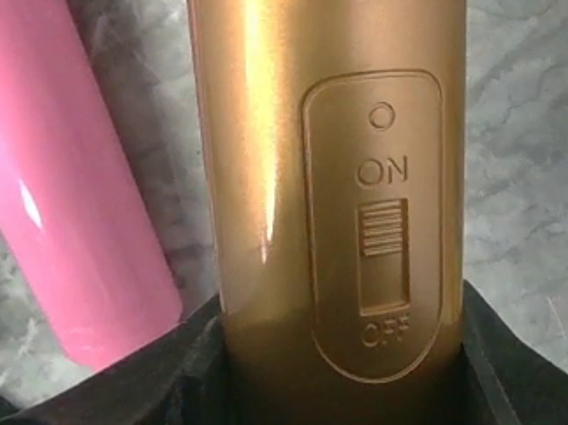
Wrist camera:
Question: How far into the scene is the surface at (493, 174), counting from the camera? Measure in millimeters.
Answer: 167

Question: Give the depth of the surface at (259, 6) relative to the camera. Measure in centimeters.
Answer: 8.7

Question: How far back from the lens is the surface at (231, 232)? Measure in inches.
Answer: 4.0

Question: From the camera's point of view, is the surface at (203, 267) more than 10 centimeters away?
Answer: yes

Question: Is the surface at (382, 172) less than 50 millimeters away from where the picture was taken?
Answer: no

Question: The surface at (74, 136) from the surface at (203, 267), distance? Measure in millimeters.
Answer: 55

